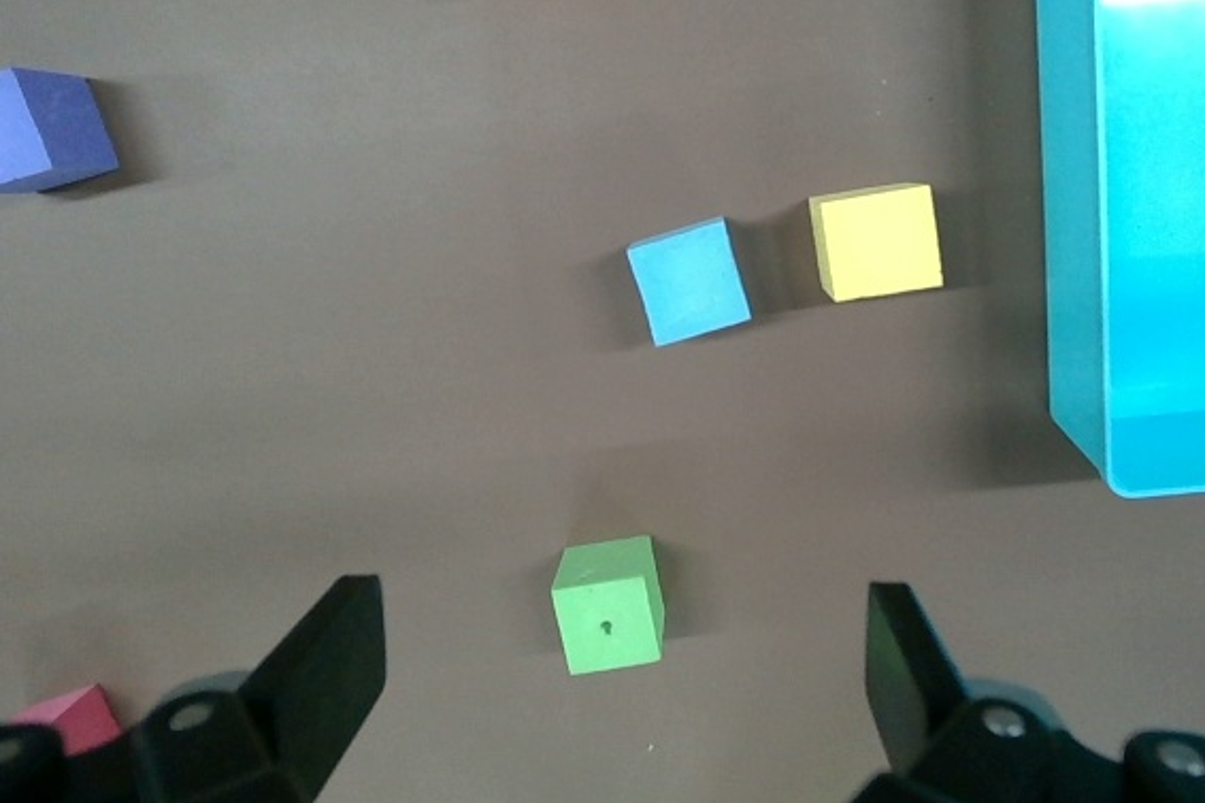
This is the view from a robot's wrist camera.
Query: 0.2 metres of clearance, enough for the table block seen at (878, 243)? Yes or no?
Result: yes
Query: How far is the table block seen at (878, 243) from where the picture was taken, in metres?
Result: 0.478 metres
